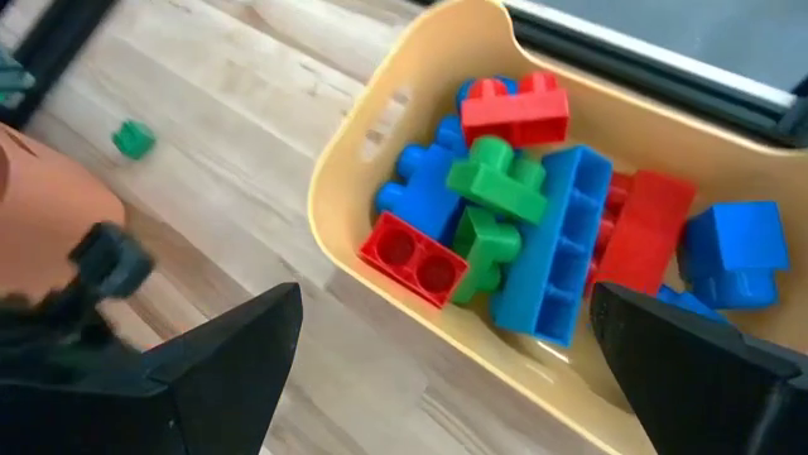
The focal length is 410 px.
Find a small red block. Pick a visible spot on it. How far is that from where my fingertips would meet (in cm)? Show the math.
Where the fingertips would meet: at (451, 298), depth ≈ 10.9 cm
Small red block: at (402, 253), depth ≈ 26.9 cm
Ahead = object depth − fingertip depth = 26.9 − 10.9 = 16.0 cm
Right of the fingertips ≈ -1.7 cm
Down from the fingertips ≈ -0.2 cm
Total distance = √(ahead² + right² + down²) = √(16.0² + (-1.7)² + (-0.2)²) = 16.1 cm
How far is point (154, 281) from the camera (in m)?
0.41
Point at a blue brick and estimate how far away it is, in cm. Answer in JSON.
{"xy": [419, 201], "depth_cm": 27.9}
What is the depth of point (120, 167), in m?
0.45
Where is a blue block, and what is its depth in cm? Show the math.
Location: (537, 302)
Edges: (528, 332), (574, 147)
Apparent size = √((574 − 528)² + (332 − 147)²) = 191 px
True size ≈ 12.2 cm
Distance = focal length × true size / apparent size = 410 × 12.2 / 191 = 26.2 cm
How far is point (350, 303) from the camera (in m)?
0.35
